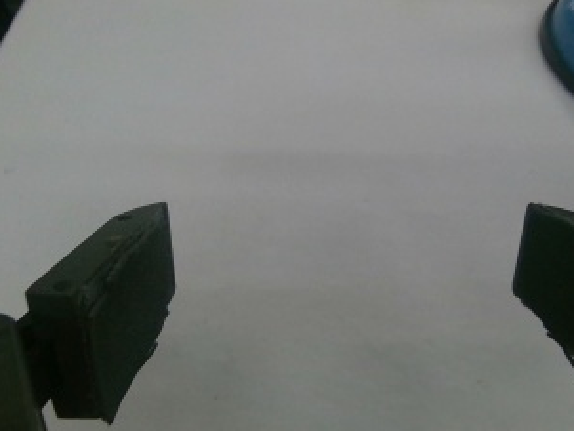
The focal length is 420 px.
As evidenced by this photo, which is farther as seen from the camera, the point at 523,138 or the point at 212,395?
the point at 523,138

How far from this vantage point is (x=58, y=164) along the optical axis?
162 millimetres

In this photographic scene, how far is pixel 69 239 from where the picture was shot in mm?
144

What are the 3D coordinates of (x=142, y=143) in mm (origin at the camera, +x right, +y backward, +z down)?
(-59, -170, -29)

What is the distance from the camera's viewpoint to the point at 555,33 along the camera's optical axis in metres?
0.202

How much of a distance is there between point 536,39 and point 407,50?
8.0 cm

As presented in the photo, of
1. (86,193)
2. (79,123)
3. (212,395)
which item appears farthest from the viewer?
(79,123)

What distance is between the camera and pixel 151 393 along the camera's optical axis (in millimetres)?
116

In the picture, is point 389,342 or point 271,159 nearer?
point 389,342

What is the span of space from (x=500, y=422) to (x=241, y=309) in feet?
0.271

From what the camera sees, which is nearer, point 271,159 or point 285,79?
point 271,159

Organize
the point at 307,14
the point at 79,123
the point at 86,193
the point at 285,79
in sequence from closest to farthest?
the point at 86,193, the point at 79,123, the point at 285,79, the point at 307,14

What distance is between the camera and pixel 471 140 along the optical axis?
0.180 meters

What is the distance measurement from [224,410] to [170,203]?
0.076 m

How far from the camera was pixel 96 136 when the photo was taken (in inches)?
6.77

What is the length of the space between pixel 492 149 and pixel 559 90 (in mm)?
64

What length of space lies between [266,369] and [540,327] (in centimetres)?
9.0

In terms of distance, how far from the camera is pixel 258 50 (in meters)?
0.210

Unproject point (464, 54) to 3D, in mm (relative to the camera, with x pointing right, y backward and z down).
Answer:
(95, -217, -86)

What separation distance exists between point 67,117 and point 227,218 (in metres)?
0.087

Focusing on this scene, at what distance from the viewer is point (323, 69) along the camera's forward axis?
20.4 centimetres

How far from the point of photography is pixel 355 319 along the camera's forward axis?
0.131 meters

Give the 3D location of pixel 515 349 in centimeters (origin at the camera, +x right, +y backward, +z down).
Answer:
(7.2, -12.7, 4.3)
